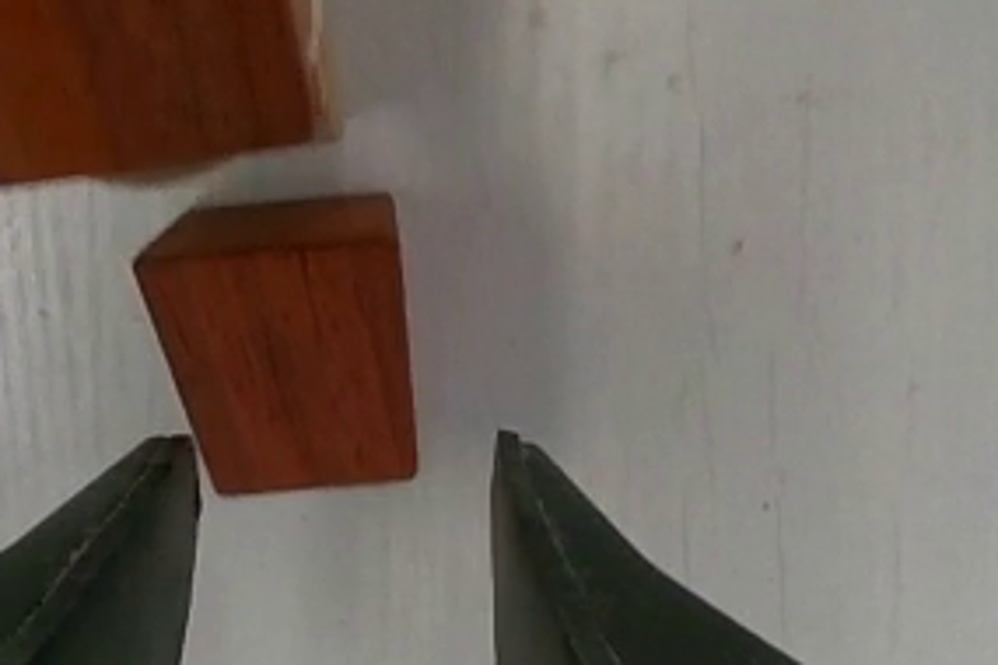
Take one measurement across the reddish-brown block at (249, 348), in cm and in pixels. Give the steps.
Actual size: about 2.8 cm
Edge pixels: (166, 356), (403, 336)
Size in pixels = sqrt((403 - 166)^2 + (356 - 336)^2) = 238 px
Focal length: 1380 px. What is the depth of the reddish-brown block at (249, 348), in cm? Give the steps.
Depth = focal length * actual size / size in pixels = 1380 * 2.8 / 238 = 16.2 cm
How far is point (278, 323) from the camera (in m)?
0.16
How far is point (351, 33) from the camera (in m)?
0.19
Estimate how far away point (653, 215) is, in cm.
19.2
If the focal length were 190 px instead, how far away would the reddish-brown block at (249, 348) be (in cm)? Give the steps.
Depth = focal length * actual size / size in pixels = 190 * 2.8 / 238 = 2.2 cm
